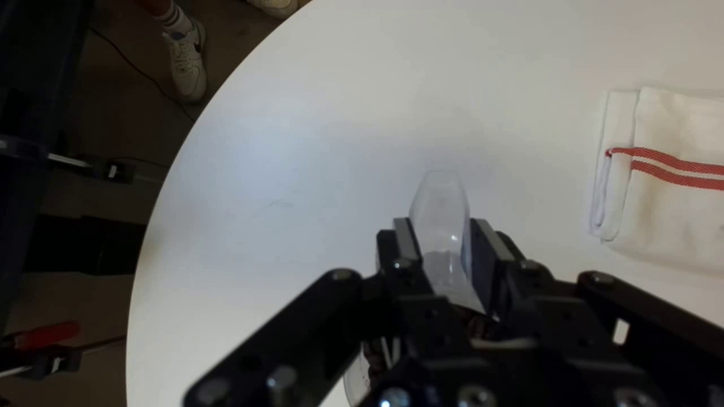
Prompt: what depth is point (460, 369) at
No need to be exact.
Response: 3 in

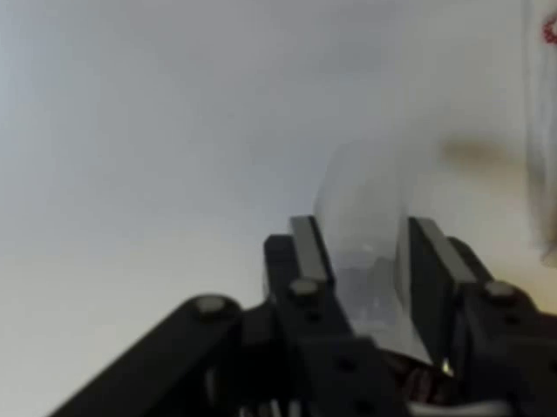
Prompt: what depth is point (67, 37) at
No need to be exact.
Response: 10 in

